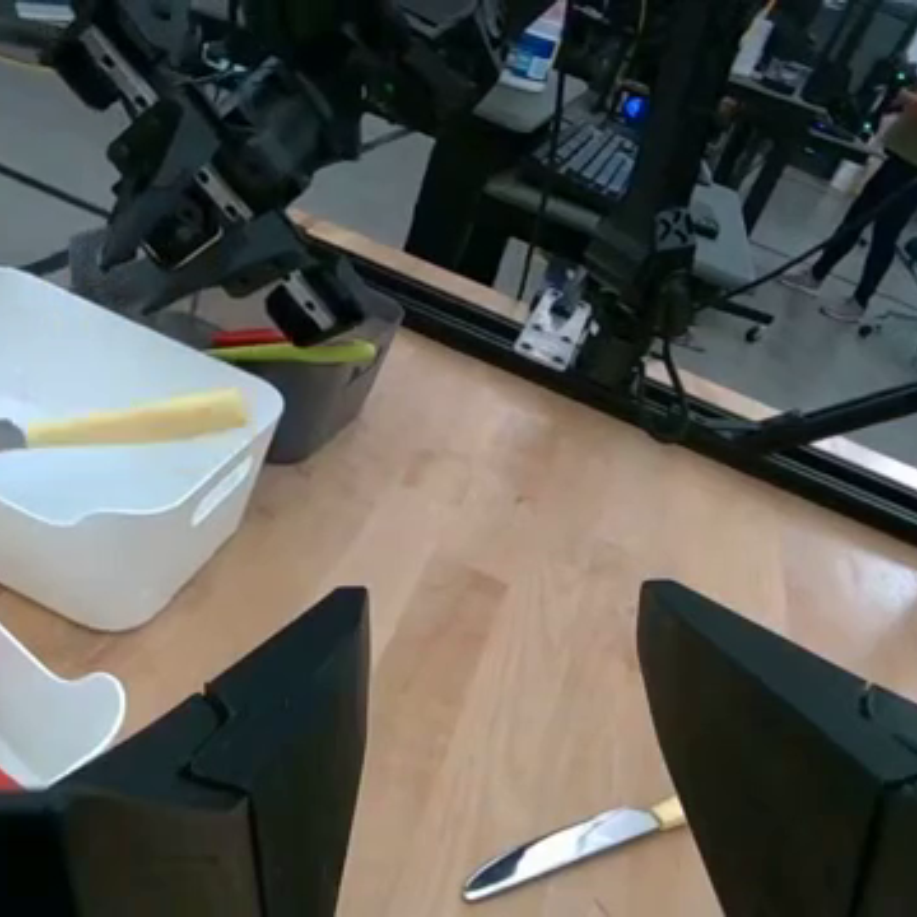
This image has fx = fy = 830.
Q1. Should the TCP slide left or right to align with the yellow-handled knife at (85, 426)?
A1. left

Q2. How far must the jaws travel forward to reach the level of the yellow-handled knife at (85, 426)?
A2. 35.5 cm

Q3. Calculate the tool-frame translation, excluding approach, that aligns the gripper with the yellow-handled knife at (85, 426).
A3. left by 20.4 cm, down by 8.4 cm

